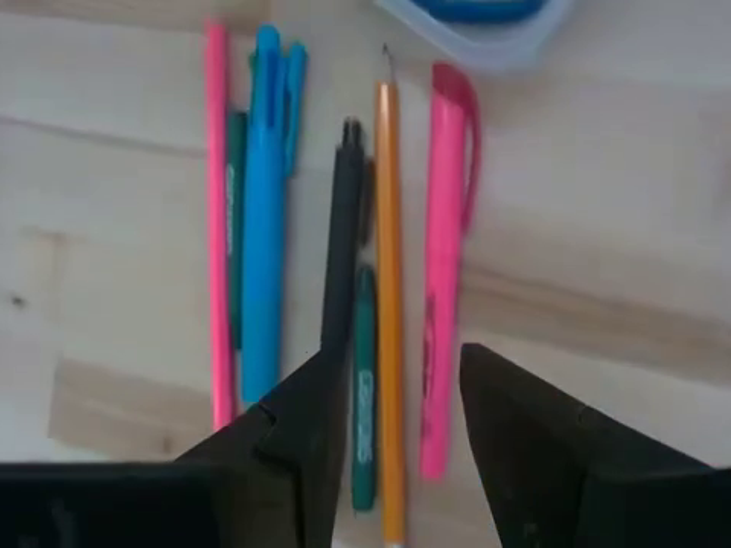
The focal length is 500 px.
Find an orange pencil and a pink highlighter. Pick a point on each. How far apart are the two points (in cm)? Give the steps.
Orange pencil: pixel (389, 113), depth ~ 16.8 cm
Pink highlighter: pixel (453, 93), depth ~ 15.8 cm
Offset across the image ~ 2.0 cm
Depth offset = 16.8 - 15.8 = 1.0 cm
Distance = sqrt(offset across the image**2 + depth offset**2) = sqrt(2.0**2 + 1.0**2) = 2.2 cm
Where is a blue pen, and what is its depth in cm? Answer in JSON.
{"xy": [280, 70], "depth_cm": 17.0}
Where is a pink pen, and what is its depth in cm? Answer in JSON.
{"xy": [215, 54], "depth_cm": 18.1}
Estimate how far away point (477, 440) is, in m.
0.09
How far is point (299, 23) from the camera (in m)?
0.18
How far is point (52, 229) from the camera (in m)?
0.21
